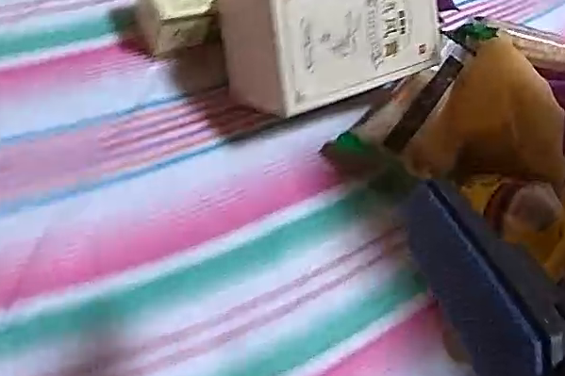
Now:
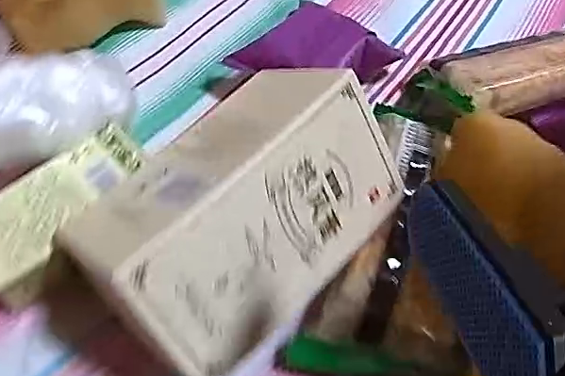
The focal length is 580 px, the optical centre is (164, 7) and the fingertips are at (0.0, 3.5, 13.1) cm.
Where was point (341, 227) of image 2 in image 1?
[398, 54]
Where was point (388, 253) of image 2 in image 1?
[417, 102]
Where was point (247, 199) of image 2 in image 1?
out of view
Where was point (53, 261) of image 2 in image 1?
[204, 19]
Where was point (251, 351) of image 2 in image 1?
[325, 103]
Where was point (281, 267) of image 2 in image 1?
[359, 53]
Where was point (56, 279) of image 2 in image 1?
[195, 41]
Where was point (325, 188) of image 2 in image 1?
[396, 21]
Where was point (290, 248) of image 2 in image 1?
[367, 46]
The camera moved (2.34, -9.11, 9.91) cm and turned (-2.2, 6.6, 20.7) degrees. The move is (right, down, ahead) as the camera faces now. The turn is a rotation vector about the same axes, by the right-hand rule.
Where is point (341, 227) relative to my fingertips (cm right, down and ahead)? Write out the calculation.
In image 1: (398, 54)
Lens distortion: too large to triangulate
Estimated depth: about 16.6 cm
Right of the camera: about 5.5 cm
Down from the camera: about 6.9 cm
From the fingertips = (right, down, depth) - fingertips = (5.5, 6.9, 16.6) - (0.0, 3.5, 13.1) = (5.5, 3.4, 3.5) cm
Between the fingers? no
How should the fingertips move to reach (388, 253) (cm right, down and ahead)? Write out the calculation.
In image 1: (417, 102)
Lens distortion: too large to triangulate
Estimated depth: about 17.8 cm
Right of the camera: about 7.8 cm
Down from the camera: about 8.6 cm
From the fingertips = (right, down, depth) - fingertips = (7.8, 8.6, 17.8) - (0.0, 3.5, 13.1) = (7.8, 5.1, 4.7) cm
Between the fingers? no
